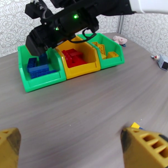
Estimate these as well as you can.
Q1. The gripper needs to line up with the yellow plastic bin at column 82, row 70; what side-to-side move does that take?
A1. right: 4 cm

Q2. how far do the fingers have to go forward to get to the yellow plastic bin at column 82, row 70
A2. 26 cm

